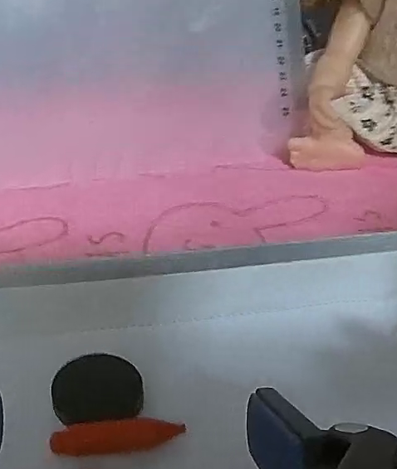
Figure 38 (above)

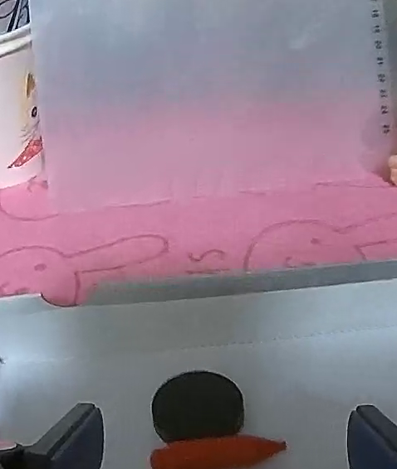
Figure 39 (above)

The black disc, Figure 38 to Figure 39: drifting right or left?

right

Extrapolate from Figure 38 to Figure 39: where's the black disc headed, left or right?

right

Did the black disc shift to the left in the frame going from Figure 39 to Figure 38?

yes

